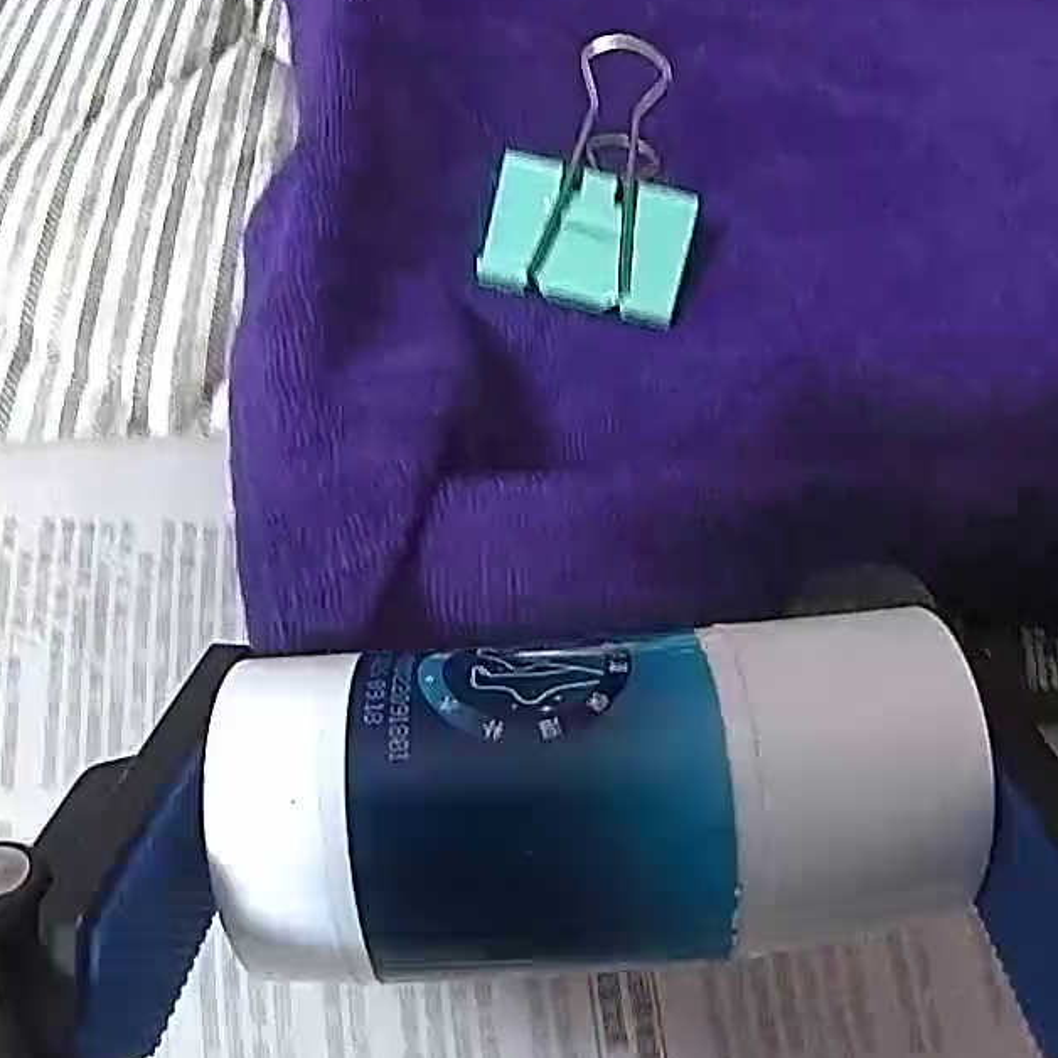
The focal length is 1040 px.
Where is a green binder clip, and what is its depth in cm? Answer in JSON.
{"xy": [598, 243], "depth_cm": 21.0}
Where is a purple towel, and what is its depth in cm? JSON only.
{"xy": [1001, 334], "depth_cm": 22.2}
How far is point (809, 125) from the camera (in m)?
0.256
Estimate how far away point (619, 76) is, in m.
0.258
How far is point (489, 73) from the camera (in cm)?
25.0
